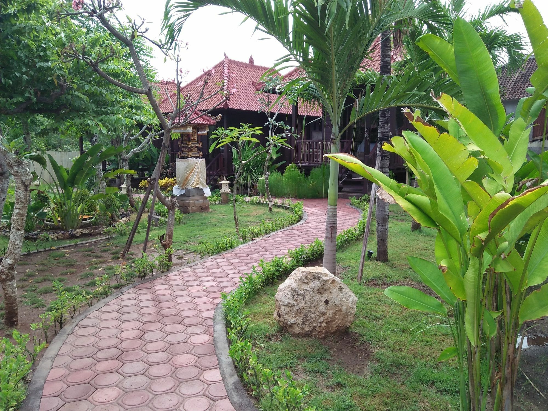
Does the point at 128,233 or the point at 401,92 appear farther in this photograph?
the point at 128,233

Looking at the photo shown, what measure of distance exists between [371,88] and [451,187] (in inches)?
373

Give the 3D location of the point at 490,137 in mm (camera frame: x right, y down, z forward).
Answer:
(1039, -328, 1808)

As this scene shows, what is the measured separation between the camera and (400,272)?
5.13 metres

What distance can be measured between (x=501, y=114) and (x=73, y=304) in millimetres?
4023

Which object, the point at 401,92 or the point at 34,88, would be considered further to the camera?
the point at 34,88

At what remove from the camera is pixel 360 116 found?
432 centimetres

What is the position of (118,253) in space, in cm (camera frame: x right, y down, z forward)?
(-261, 81, 633)

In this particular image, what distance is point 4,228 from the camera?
25.9ft

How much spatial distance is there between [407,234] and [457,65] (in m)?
5.92

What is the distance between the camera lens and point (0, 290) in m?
4.62

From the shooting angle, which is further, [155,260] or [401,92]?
[155,260]

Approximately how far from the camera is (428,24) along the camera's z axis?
4.57 metres

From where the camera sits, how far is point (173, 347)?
323cm

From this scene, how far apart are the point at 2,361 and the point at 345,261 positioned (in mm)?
4296

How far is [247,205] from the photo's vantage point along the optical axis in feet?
39.0

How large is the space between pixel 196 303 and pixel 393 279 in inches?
98.6

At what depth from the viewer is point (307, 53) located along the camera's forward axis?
4133 millimetres

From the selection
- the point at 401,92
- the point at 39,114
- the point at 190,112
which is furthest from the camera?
the point at 39,114

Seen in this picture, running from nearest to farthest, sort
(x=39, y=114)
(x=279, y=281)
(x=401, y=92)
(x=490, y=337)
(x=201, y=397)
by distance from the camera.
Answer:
1. (x=490, y=337)
2. (x=201, y=397)
3. (x=401, y=92)
4. (x=279, y=281)
5. (x=39, y=114)

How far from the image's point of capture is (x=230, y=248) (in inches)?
259

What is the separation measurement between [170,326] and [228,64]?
607 inches

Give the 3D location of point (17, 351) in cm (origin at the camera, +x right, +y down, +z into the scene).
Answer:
(-180, 102, 265)
